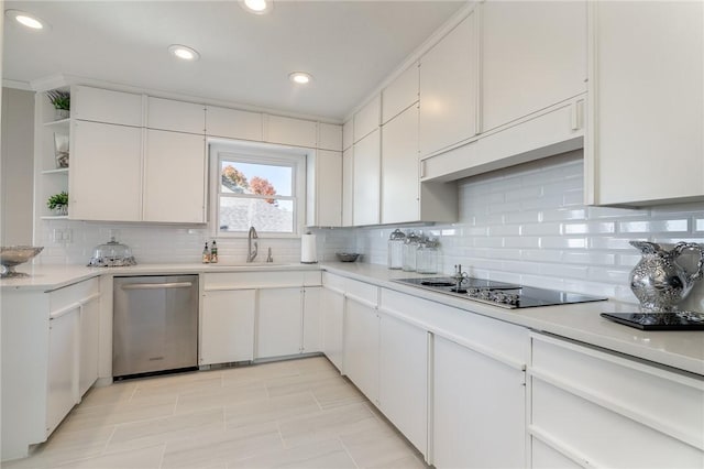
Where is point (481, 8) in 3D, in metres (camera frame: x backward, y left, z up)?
(-1.76, -0.67, 1.17)

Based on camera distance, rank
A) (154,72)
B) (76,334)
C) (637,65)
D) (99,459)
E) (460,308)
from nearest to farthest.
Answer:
(637,65)
(460,308)
(99,459)
(76,334)
(154,72)

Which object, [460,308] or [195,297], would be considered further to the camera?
[195,297]

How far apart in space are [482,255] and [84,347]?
275 cm

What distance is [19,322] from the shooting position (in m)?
1.81

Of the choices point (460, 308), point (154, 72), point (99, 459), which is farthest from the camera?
point (154, 72)

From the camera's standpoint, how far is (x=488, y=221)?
83.3 inches

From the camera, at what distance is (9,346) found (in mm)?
1785

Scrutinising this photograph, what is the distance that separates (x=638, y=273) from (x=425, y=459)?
4.17 ft

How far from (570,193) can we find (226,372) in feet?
9.27

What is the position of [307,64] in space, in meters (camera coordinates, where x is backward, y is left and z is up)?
(-2.51, 0.33, 1.26)

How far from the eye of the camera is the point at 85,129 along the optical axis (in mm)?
2785

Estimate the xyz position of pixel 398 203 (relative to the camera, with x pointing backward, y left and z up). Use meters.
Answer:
(-2.54, -0.35, 0.23)

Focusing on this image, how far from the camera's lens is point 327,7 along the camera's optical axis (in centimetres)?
191

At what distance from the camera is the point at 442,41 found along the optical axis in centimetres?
206

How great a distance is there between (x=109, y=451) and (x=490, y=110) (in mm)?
2695

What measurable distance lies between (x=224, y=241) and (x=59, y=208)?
1336 mm

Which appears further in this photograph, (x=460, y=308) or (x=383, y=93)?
(x=383, y=93)

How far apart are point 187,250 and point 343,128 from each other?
203 centimetres

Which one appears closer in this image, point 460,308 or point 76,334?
point 460,308

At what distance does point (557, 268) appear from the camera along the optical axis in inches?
66.7

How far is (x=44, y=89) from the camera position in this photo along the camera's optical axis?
2.82 m

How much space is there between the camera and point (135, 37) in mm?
2207
